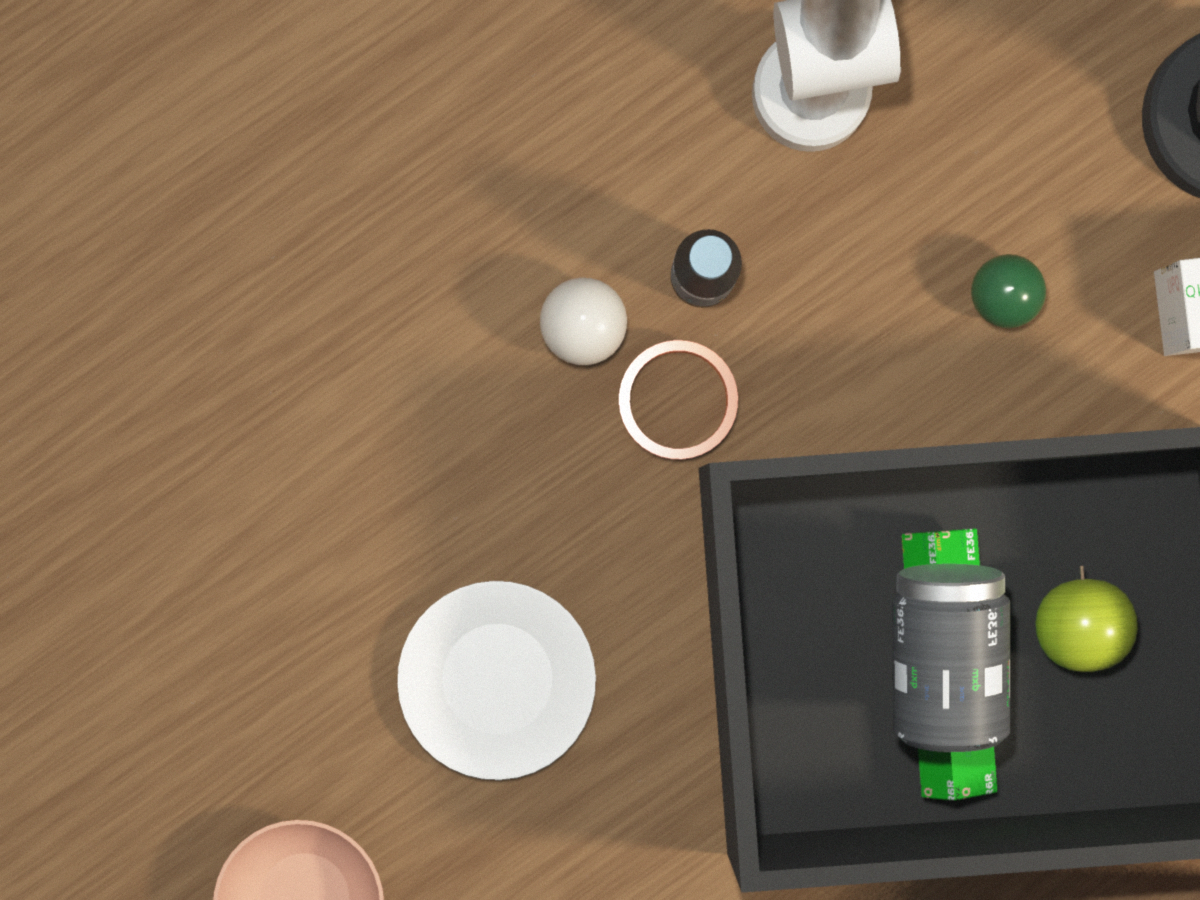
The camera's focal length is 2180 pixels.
camera to the ball at pixel 1008,291 distance pls
Answer in m.
About 1.65 m
The plate at pixel 496,680 — depth? Answer in m.
About 1.69 m
What's the camera's distance to the bottle at pixel 705,268? Answer in m.
About 1.57 m
What is the depth value of point 471,625? Answer in m.
About 1.69 m
How far apart, point to point, are the ball at pixel 1008,291 and the bottle at pixel 705,268? Answer in m.
About 0.24 m
distance from camera to point 731,208? Answer in m.
About 1.70 m
From the camera, how far is point 826,680? Answer in m.
About 1.69 m
